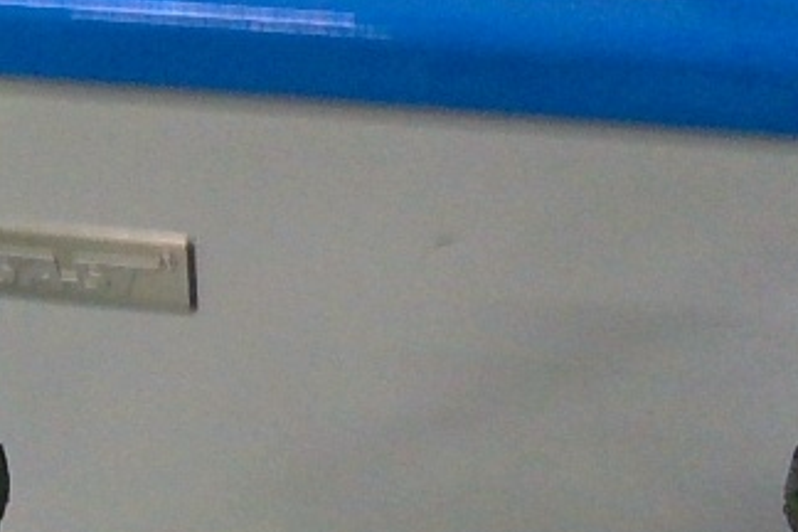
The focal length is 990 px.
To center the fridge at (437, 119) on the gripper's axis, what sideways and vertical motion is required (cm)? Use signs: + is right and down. (2.4, 2.1)
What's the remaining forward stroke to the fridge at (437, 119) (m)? 0.154
